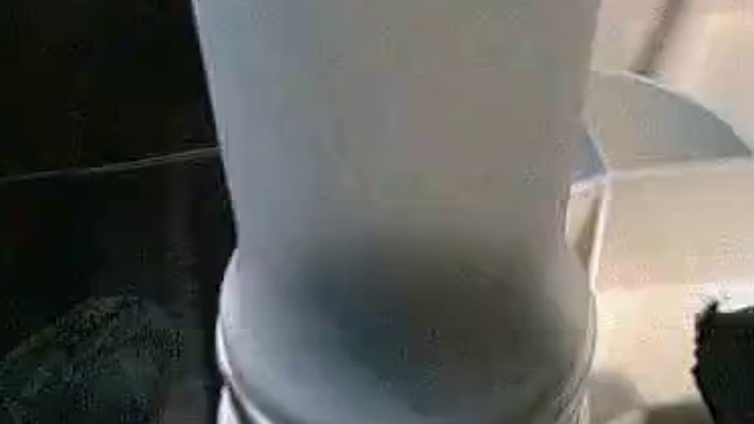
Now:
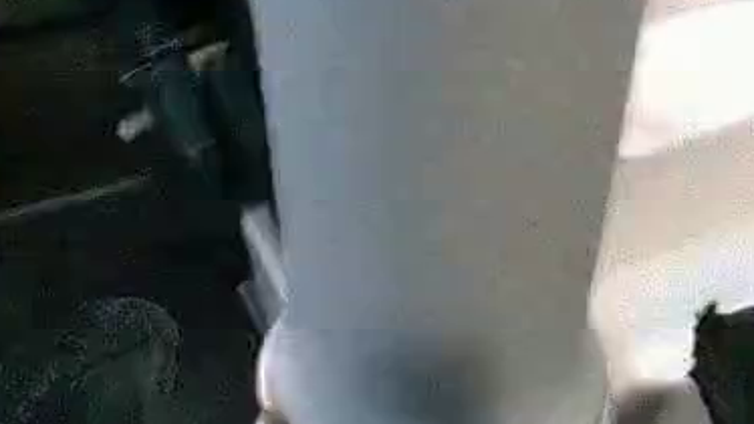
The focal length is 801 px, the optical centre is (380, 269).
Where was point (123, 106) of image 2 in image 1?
hidden
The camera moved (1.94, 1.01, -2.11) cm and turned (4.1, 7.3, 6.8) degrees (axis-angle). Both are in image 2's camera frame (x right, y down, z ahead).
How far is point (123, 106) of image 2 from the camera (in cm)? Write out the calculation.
Same point in image 1: hidden, so can't triangulate
Estimated depth ≈ 29.5 cm
